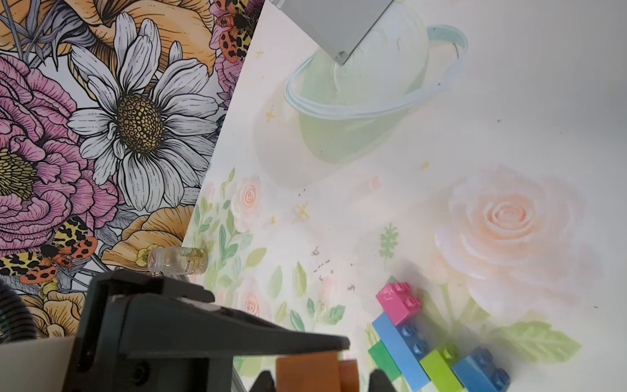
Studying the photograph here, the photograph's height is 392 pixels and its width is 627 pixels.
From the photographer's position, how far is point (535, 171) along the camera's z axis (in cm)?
23.5

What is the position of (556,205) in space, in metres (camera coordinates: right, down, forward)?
(0.198, 0.007, 0.220)

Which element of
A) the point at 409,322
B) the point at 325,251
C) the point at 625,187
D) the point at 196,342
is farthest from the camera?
the point at 325,251

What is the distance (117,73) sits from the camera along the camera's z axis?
0.540 metres

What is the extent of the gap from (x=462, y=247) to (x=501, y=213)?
4.4cm

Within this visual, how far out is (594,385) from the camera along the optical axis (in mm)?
184

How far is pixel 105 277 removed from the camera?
0.421 feet

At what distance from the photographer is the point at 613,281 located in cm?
19.0

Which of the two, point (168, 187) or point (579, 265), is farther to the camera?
point (168, 187)

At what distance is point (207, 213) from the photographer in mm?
617

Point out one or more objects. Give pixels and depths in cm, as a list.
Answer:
- light-blue bar (402,356): 24.3 cm
- lime brick (443,370): 21.8 cm
- desk (534,134): 24.1 cm
- pink brick (397,304): 25.8 cm
- dark-blue brick (482,376): 19.7 cm

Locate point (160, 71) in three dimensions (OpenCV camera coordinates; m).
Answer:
(-0.300, -0.226, 0.579)

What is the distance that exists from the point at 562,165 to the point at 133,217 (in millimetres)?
733

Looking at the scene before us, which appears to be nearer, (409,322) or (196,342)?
(196,342)

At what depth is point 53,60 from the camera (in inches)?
19.21

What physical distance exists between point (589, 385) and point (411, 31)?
358 millimetres

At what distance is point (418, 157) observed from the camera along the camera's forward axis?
1.007ft

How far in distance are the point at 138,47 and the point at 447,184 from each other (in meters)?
0.583
